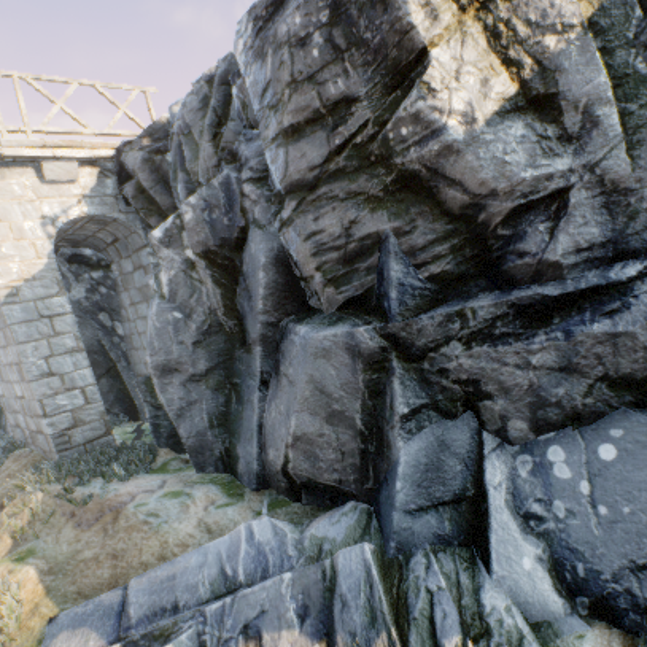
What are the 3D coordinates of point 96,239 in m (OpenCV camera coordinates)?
(-5.50, -1.96, 13.41)

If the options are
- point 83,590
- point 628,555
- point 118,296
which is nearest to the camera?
point 628,555

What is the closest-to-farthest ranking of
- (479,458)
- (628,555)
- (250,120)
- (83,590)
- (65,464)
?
(628,555), (479,458), (83,590), (250,120), (65,464)

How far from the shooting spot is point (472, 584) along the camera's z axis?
191 inches

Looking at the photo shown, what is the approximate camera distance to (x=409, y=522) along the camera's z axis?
5.62 metres

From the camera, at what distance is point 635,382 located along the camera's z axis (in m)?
5.10

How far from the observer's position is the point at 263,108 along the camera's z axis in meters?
7.37

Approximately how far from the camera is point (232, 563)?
606 centimetres

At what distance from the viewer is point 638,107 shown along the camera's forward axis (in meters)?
5.30

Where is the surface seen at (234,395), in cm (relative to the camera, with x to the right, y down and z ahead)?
(-146, 123, 859)

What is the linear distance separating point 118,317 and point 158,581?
954 cm

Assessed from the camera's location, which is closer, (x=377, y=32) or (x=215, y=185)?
(x=377, y=32)

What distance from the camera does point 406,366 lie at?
243 inches

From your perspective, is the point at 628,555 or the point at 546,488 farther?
the point at 546,488

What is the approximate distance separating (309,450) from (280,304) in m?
2.17

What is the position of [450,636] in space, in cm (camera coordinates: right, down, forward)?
(111, 273, 406)

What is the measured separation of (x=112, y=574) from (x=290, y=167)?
5851 mm

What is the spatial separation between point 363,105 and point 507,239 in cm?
234

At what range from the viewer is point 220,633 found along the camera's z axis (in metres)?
4.91

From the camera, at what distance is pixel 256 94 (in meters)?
7.50

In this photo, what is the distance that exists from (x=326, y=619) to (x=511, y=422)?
118 inches

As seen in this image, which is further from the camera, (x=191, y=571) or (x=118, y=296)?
(x=118, y=296)

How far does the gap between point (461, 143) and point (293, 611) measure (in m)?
5.22
